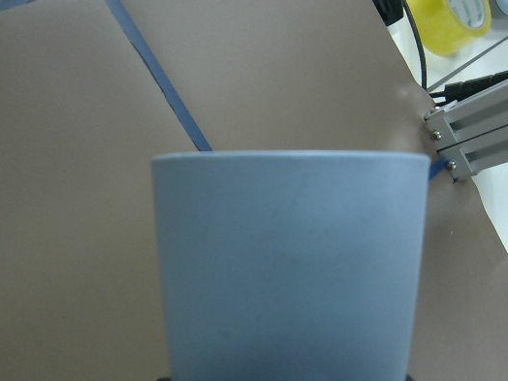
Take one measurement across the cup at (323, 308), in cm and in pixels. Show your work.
True size ≈ 6.6 cm
Edge pixels: (164, 308), (414, 308)
Apparent size = 414 - 164 = 250 px
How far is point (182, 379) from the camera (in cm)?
12.4
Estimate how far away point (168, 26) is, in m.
0.307
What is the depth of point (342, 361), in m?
0.108
